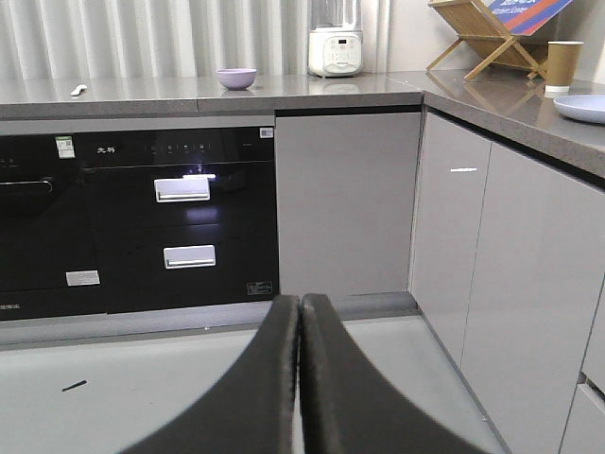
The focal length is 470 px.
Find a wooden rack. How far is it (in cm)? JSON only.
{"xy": [476, 39], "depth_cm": 176.4}
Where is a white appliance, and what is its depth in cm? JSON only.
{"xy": [335, 43], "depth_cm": 174.8}
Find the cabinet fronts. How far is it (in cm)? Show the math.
Pixel: (345, 199)
Endpoints: (277, 206), (413, 203)
Span in the image = √((413 - 277)² + (206 - 203)²) = 136 px
Physical span ≈ 45.9 cm
Distance = focal length · physical span / span in the image = 470 · 45.9 / 136 = 158.6 cm
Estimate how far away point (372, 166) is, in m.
1.512
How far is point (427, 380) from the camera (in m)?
1.416
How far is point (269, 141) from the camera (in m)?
1.443
